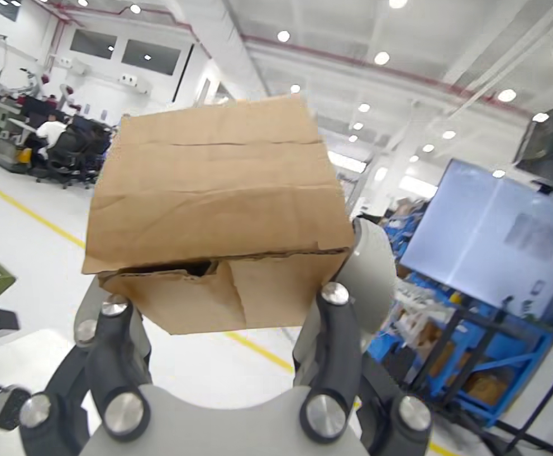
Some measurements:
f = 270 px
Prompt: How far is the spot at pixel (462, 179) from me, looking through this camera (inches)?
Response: Roughly 82.8 inches

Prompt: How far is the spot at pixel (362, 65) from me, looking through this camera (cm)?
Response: Roughly 517.5 centimeters

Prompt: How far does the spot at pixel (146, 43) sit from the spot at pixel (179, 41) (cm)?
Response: Roughly 85.8 centimeters

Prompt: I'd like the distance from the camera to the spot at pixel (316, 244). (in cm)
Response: Roughly 8.2 centimeters

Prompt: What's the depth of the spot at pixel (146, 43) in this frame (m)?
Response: Roughly 6.057 meters

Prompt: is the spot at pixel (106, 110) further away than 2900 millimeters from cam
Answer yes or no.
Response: Yes

